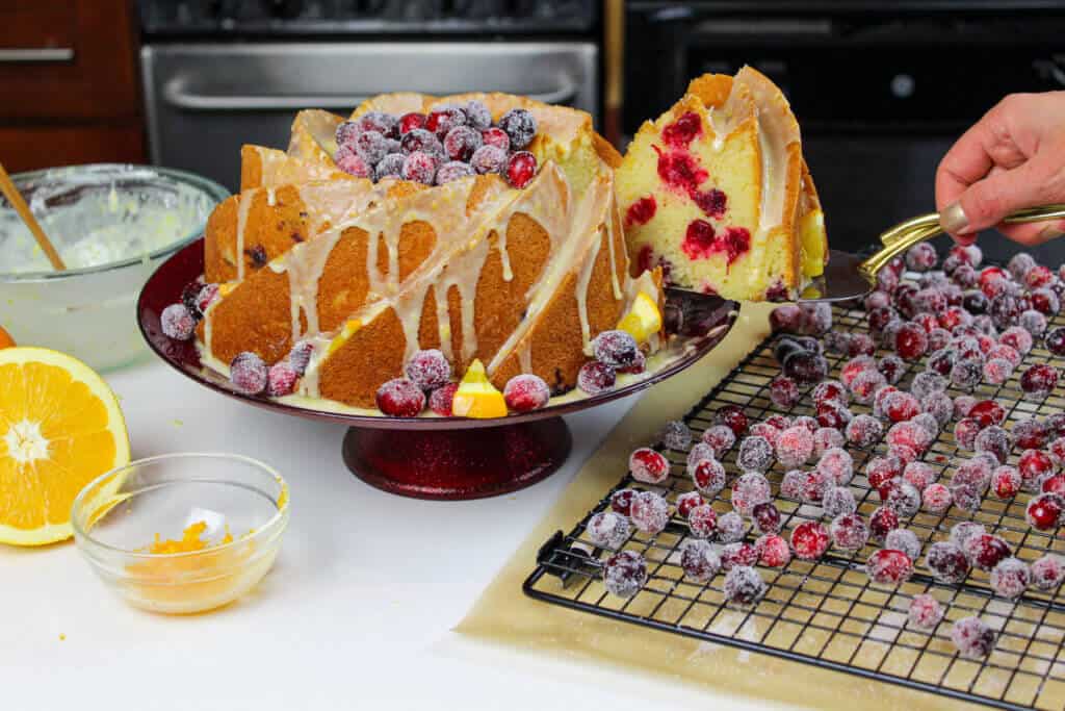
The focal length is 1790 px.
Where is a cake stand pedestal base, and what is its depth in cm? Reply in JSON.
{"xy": [457, 457], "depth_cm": 88.2}
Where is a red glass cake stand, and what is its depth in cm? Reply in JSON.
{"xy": [436, 440], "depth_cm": 87.9}
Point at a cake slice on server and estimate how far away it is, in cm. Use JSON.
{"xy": [723, 193], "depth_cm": 95.5}
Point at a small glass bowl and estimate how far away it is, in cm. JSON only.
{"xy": [171, 515], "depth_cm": 83.8}
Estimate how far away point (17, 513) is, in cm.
82.8
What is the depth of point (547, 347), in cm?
85.2
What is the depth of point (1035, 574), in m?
0.78
